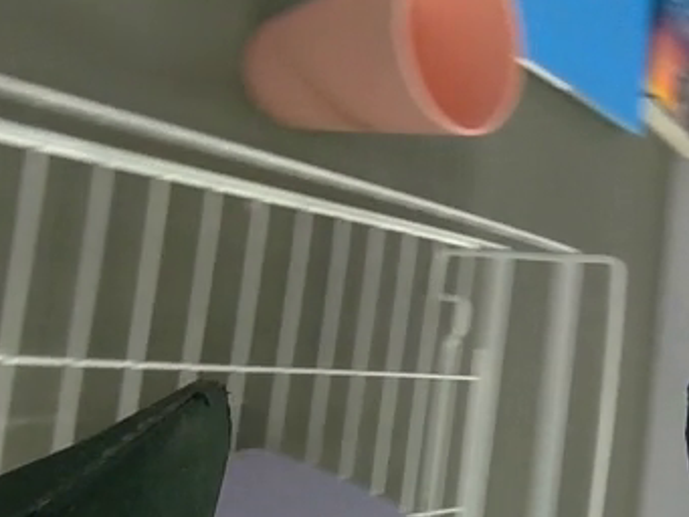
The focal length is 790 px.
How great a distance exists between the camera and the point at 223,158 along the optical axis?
0.423 metres

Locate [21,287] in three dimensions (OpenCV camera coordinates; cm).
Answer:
(-13.7, 1.3, 35.7)

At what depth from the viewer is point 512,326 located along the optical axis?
59.9 centimetres

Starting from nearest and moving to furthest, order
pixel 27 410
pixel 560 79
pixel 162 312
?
pixel 27 410 → pixel 162 312 → pixel 560 79

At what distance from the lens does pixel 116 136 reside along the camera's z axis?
385 mm

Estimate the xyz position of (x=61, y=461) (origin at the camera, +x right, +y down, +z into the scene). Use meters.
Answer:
(-0.036, 0.026, 0.106)

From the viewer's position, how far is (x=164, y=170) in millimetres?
355

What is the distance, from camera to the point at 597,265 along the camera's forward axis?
0.687 metres

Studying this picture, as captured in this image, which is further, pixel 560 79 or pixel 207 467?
pixel 560 79

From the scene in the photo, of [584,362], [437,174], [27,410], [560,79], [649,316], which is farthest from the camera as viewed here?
[649,316]

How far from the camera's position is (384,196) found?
500 mm

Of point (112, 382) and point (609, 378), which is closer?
point (112, 382)

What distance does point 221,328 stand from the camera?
16.70 inches

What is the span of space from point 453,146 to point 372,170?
0.082m

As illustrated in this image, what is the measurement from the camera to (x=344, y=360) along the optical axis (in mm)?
482

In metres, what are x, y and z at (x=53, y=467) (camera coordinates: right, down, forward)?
(-0.037, 0.027, 0.104)

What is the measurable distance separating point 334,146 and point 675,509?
571mm

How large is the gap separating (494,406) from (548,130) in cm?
22.8

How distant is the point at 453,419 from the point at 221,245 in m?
0.214

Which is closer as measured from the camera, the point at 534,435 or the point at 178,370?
the point at 178,370

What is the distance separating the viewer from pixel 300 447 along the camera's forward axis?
0.458 m

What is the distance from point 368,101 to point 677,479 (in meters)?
0.615

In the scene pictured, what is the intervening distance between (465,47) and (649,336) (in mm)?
473
